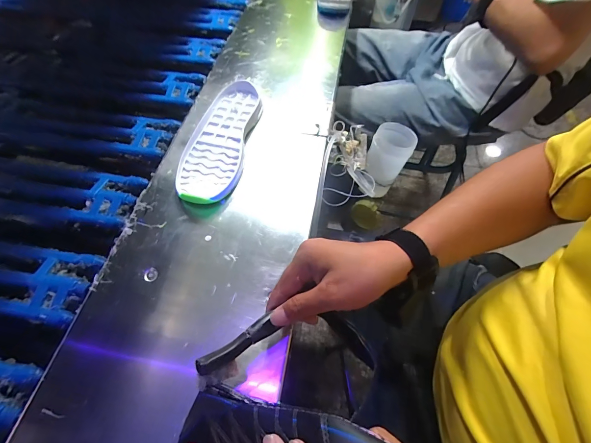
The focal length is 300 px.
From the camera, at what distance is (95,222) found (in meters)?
0.442

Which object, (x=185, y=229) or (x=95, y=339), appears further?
(x=185, y=229)

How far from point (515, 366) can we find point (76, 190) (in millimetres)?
592

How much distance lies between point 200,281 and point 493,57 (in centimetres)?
76.7

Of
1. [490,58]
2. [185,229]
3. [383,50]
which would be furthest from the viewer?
[383,50]

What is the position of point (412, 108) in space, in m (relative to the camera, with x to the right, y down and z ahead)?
(0.282, -0.273, 0.730)

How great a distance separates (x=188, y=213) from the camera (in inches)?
15.92

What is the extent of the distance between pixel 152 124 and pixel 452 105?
65.3cm

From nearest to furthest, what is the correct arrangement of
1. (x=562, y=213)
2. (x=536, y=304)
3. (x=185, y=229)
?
1. (x=536, y=304)
2. (x=562, y=213)
3. (x=185, y=229)

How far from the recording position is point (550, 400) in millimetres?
227

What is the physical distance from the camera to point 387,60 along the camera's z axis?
0.858 meters

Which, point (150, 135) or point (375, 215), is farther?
point (375, 215)

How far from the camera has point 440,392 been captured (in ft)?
1.102

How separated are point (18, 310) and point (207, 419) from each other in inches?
12.29

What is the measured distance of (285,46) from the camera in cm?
61.6

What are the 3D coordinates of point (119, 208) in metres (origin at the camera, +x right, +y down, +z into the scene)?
(-0.261, -0.019, 0.450)

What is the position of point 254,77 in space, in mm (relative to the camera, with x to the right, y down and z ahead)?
(-76, -267, 561)

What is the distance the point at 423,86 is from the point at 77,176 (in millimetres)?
754

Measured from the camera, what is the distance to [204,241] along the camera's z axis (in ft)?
1.259

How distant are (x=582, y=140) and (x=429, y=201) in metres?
1.060

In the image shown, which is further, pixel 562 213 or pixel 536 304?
pixel 562 213

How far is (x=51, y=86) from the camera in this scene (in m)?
0.592

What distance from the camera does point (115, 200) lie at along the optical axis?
454 millimetres
